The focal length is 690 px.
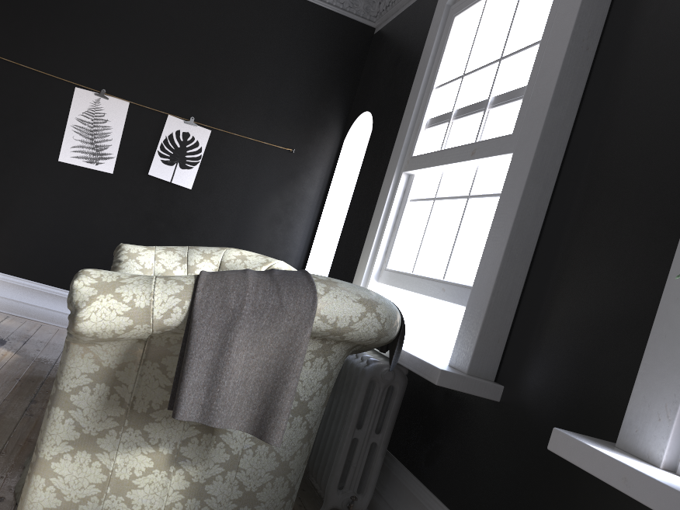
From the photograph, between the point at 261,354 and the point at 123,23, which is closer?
the point at 261,354

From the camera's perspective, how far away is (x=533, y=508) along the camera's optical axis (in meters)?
2.41

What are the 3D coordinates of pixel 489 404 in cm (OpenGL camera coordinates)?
(63, -63, -288)

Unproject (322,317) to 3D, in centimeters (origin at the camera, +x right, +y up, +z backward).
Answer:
(-6, -20, -226)

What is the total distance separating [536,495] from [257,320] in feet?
3.87

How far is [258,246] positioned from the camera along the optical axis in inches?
256

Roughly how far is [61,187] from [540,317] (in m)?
4.68

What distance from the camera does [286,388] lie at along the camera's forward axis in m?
2.20

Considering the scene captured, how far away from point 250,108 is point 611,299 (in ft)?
15.3

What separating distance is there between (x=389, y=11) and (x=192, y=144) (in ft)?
6.99

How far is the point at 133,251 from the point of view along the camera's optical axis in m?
4.50

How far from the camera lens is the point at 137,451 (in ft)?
7.52

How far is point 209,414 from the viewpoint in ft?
6.92

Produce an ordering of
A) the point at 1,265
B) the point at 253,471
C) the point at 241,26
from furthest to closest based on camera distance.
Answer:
the point at 241,26
the point at 1,265
the point at 253,471

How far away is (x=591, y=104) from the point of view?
2855 millimetres

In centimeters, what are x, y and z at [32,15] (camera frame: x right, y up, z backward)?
(-262, 204, -587)

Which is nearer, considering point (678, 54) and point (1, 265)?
point (678, 54)

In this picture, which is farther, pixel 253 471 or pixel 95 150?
pixel 95 150

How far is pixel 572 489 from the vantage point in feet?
7.43

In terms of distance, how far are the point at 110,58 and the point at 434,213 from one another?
362cm

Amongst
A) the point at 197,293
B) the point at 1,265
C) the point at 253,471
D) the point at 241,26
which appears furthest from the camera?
the point at 241,26

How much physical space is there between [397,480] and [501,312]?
110 cm

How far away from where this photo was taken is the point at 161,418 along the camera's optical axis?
2.30 meters
